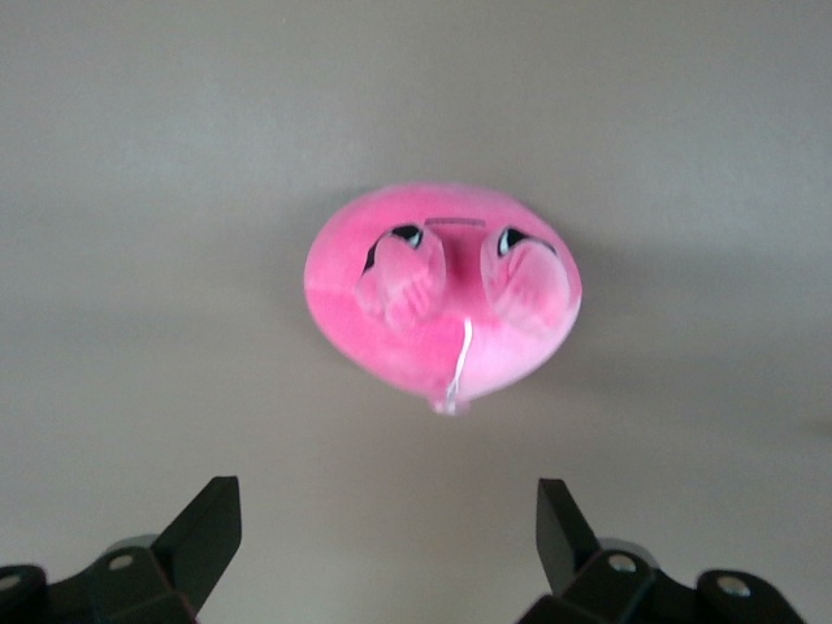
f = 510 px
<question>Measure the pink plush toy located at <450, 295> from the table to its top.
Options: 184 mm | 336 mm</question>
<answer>184 mm</answer>
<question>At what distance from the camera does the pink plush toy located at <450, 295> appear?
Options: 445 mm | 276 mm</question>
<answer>276 mm</answer>
